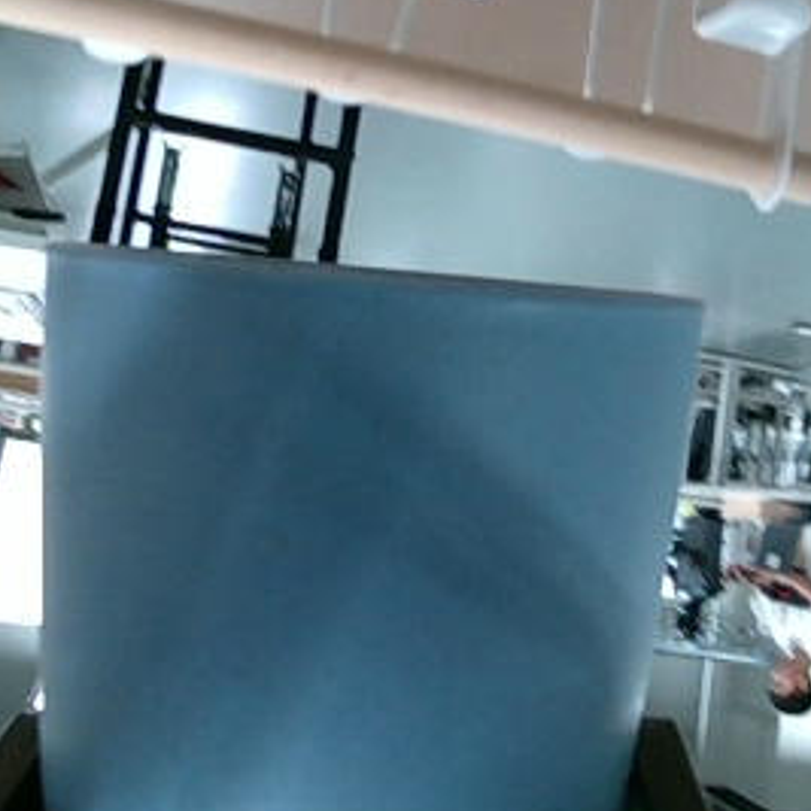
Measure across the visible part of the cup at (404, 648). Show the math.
Physical size ≈ 6.2 cm
Opposite edges: (43, 635), (650, 657)
Size in the image = √((650 − 43)² + (657 − 635)²) = 607 px
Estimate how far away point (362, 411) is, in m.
0.104
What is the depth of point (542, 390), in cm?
10.7
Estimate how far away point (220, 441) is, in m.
0.106
